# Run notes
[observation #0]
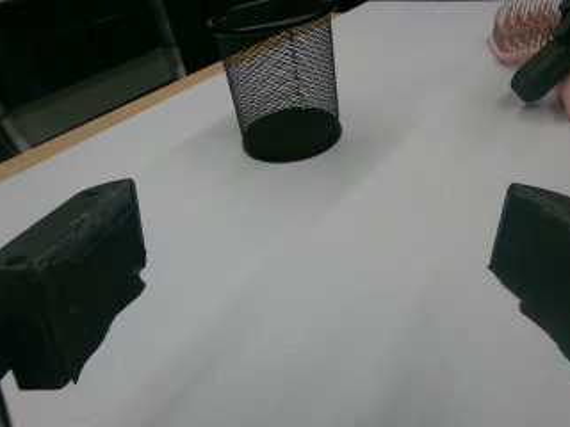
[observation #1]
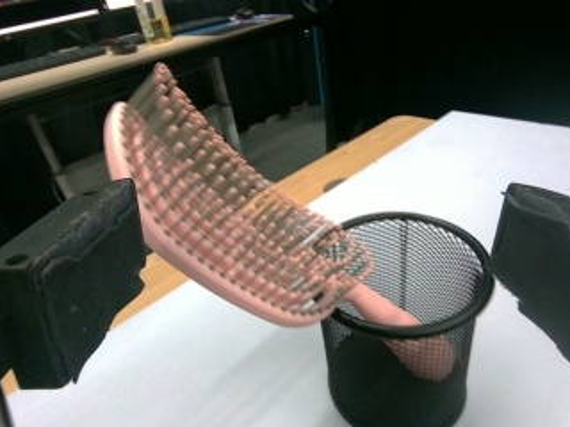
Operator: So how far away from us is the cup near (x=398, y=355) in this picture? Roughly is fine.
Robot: It's about 17 cm away.
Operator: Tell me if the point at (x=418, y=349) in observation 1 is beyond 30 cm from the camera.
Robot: nope
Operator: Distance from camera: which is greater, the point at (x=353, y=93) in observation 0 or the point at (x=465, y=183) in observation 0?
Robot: The point at (x=353, y=93) in observation 0 is the more distant one.
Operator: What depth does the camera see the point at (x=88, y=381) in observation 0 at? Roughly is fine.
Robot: Maybe 18 cm.
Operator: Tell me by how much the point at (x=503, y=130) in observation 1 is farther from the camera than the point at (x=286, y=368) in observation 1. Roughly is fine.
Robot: 25 cm farther.
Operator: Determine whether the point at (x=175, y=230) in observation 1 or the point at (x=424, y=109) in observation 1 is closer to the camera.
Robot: It looks like the point at (x=175, y=230) in observation 1 is nearer.
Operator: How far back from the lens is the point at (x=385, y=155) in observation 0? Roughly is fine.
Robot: Close to 28 cm.
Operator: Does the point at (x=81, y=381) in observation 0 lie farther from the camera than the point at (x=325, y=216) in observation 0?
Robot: nope
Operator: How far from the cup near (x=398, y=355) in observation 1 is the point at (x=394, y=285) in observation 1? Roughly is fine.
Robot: That's roughly 8 cm.
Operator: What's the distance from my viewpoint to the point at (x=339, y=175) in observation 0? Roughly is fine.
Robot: Roughly 27 cm from the viewpoint.
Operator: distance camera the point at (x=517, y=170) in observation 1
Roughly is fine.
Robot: Estimated at 43 cm.
